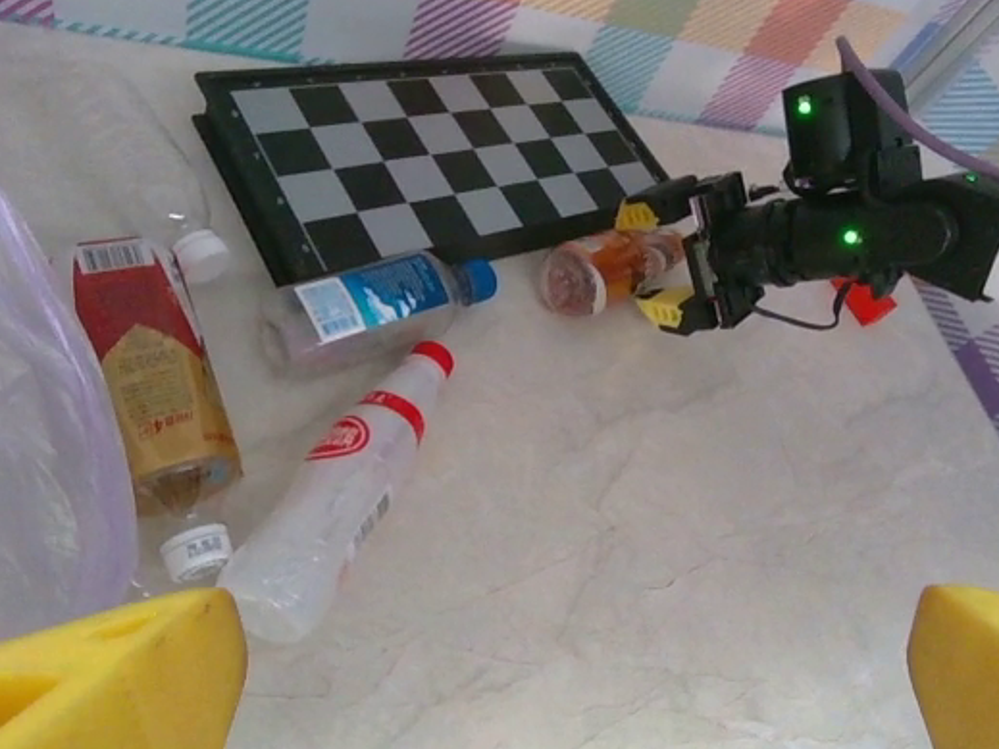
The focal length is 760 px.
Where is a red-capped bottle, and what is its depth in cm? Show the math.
Location: (351, 466)
Opposite edges: (303, 462), (384, 513)
Size in the image = √((384 - 303)² + (513 - 462)²) = 96 px
Physical size ≈ 5.2 cm
Distance = focal length · physical size / size in the image = 760 · 5.2 / 96 = 41.2 cm
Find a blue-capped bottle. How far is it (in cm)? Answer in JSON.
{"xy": [380, 303], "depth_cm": 46.7}
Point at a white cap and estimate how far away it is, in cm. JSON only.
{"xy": [201, 251], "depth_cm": 45.2}
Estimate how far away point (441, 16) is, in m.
0.652
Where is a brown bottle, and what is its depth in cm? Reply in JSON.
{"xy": [158, 389], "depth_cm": 37.2}
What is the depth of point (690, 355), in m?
0.637
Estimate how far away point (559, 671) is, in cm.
44.9
